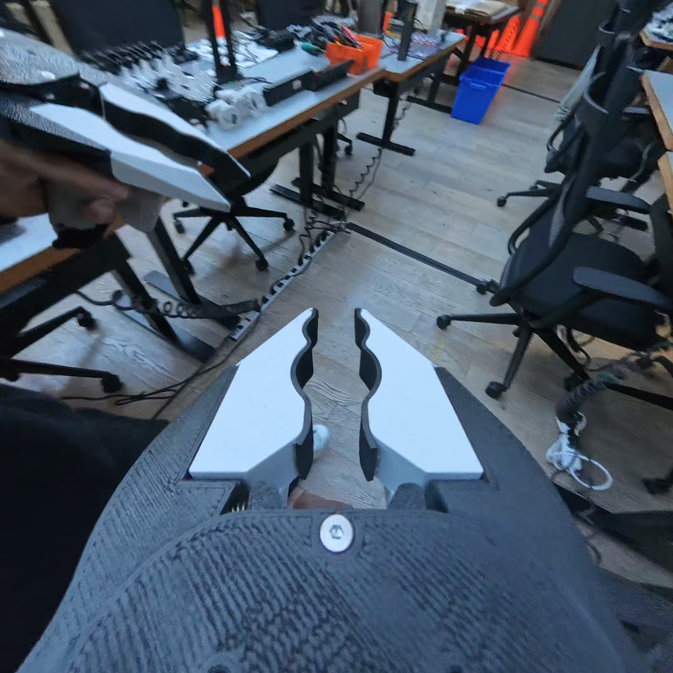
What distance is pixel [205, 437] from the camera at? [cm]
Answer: It's about 7.0 centimeters away.
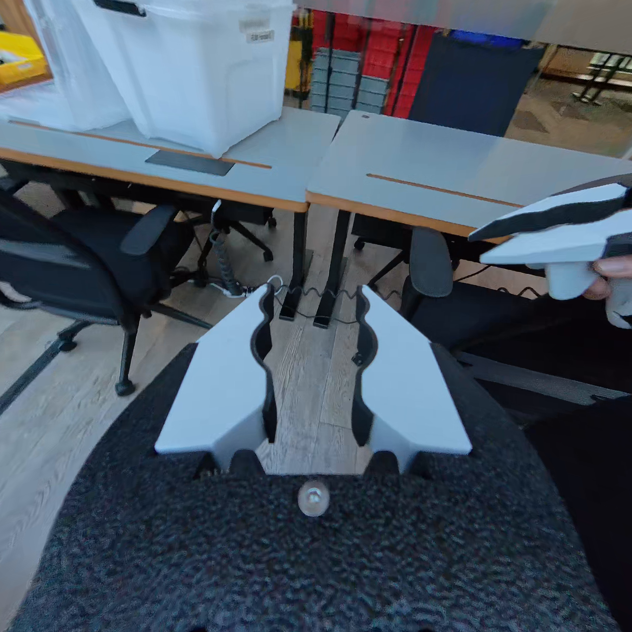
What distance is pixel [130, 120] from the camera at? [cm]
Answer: It's about 97.0 centimeters away.
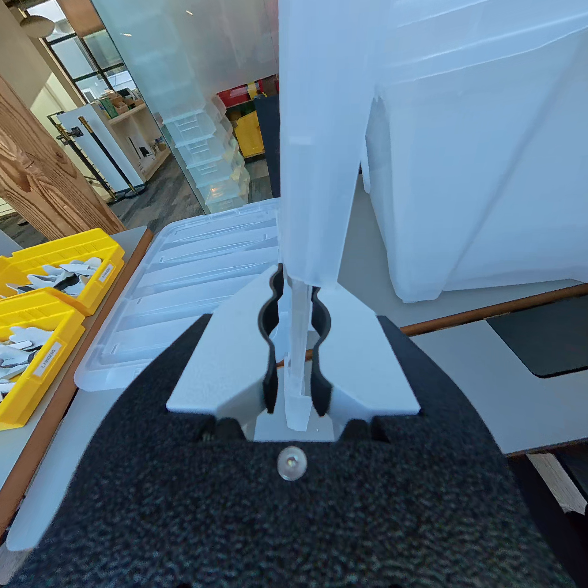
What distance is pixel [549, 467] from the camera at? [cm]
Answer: It's about 71.6 centimeters away.
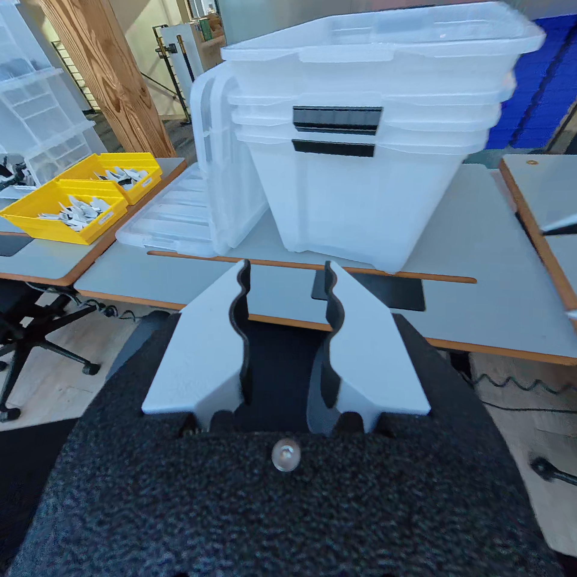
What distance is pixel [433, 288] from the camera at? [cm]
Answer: It's about 56.4 centimeters away.
